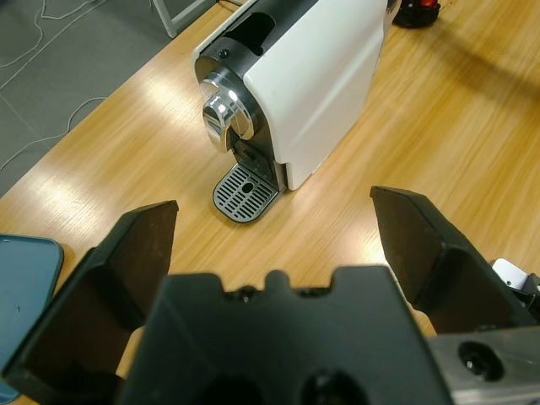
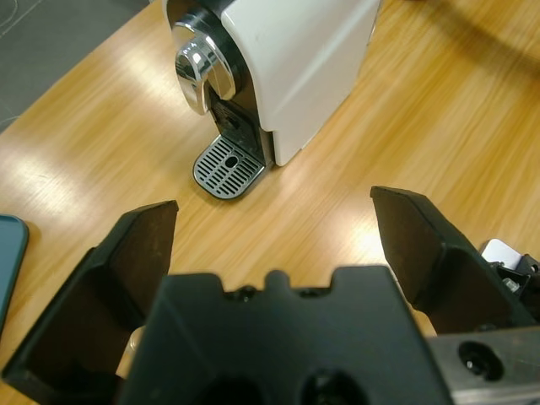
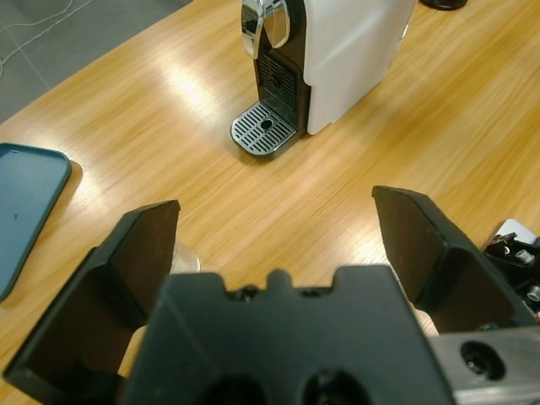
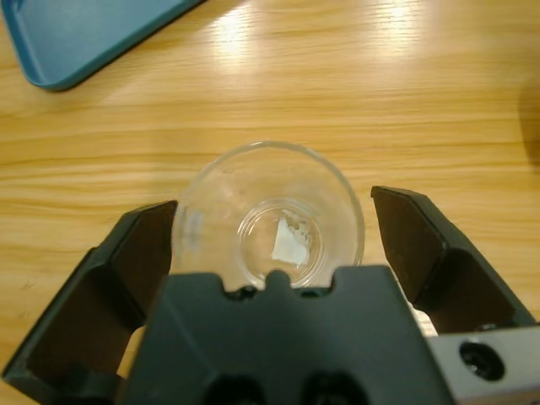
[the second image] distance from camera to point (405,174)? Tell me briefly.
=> 35.0 centimetres or so.
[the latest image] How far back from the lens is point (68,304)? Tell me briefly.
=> The depth is 6.3 centimetres.
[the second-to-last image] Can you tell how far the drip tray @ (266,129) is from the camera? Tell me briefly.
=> It's 36.7 centimetres away.
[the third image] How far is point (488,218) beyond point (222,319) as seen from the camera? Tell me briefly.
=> It's 28.2 centimetres farther away.
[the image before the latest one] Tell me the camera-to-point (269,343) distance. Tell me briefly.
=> About 4.6 centimetres from the camera.
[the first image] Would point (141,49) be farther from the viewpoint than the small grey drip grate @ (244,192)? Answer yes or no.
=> yes
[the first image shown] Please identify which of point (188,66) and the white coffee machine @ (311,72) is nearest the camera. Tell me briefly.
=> The white coffee machine @ (311,72), it seems.
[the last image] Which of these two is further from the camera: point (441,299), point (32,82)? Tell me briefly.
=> Point (32,82) is the farther one.
